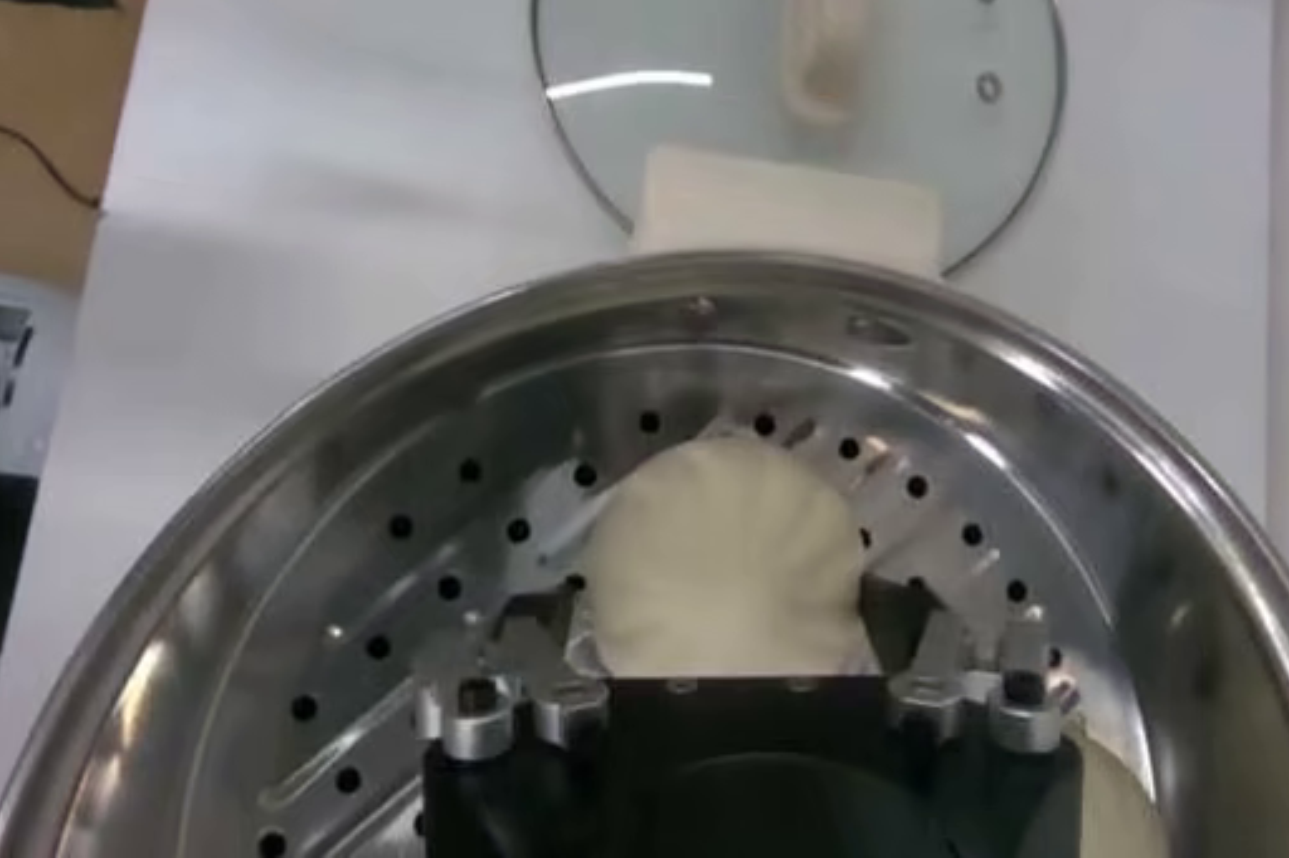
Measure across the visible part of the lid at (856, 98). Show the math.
Real size ≈ 27.2 cm
Edges: (550, 98), (1061, 98)
Apparent size = 1061 - 550 = 511 px
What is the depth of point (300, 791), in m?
0.219
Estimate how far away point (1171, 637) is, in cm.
22.2
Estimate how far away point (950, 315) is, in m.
0.193
